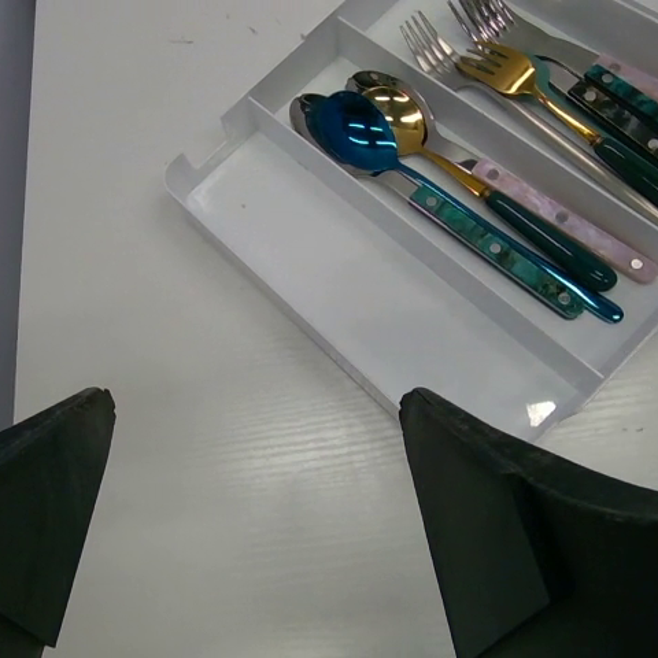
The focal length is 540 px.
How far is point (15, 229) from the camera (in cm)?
40.9
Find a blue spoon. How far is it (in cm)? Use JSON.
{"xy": [347, 124], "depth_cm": 31.5}
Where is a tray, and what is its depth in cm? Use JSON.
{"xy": [402, 307], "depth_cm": 31.0}
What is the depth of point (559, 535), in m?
0.07
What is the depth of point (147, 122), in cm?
38.8
